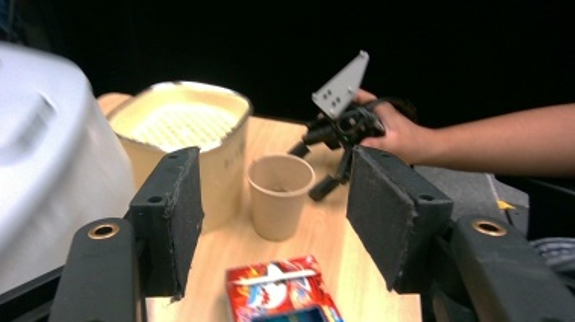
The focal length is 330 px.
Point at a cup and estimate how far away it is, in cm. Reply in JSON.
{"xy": [279, 171], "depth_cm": 39.0}
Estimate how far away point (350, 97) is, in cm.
38.9
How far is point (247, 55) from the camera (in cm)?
110.1
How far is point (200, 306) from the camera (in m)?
0.324
